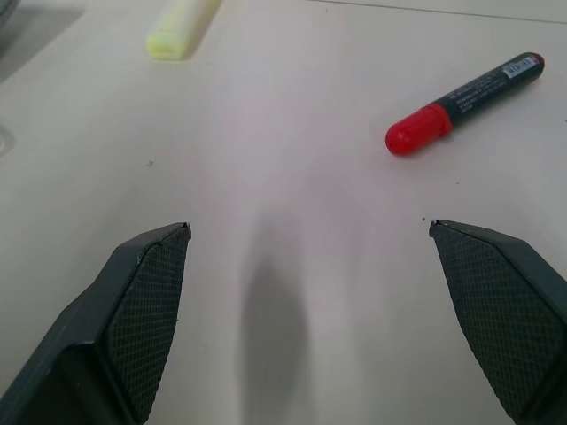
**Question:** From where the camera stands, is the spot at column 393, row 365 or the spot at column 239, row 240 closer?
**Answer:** spot at column 393, row 365

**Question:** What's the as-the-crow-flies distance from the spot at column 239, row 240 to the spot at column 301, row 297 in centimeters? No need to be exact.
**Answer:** 3

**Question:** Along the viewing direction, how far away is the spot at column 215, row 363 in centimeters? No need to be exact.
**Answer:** 11

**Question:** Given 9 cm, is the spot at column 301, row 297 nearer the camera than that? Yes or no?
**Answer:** No.

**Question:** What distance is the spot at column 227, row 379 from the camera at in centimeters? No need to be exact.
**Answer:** 11

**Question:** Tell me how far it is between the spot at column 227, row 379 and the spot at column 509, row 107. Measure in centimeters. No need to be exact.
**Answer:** 18

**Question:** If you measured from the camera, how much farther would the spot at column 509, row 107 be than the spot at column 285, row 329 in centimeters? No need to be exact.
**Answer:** 6

